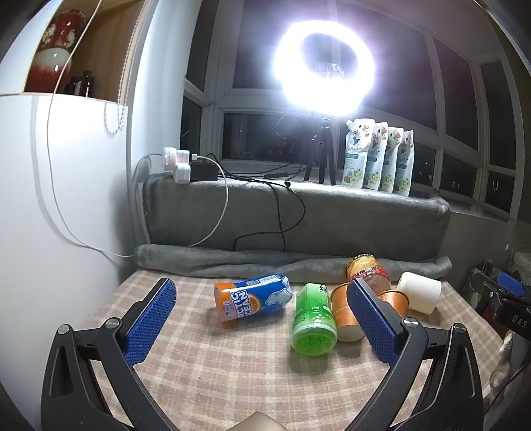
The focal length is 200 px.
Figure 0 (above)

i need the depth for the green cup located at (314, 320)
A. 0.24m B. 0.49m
A
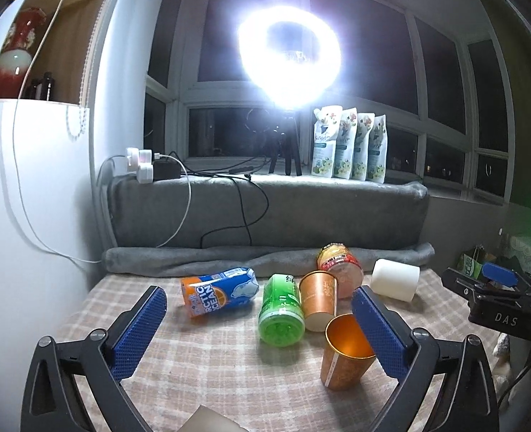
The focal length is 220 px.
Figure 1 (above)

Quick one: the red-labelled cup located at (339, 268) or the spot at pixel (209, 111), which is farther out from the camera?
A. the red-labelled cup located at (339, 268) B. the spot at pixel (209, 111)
B
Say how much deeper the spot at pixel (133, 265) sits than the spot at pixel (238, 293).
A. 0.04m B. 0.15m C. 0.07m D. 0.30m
C
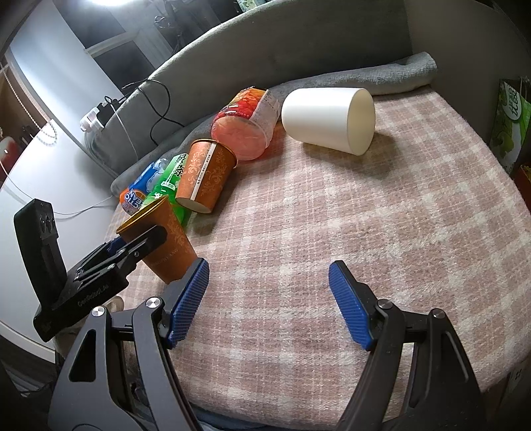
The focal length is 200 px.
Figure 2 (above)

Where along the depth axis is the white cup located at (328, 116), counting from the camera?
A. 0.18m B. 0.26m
A
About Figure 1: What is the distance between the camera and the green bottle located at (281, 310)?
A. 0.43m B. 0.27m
B
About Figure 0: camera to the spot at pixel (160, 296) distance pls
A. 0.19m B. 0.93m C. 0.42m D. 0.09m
D
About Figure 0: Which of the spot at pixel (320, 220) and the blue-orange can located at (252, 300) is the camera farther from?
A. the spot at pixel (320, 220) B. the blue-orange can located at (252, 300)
A
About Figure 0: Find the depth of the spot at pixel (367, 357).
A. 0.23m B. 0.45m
A
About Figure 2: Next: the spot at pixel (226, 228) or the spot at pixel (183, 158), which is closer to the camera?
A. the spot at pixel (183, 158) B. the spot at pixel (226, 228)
B
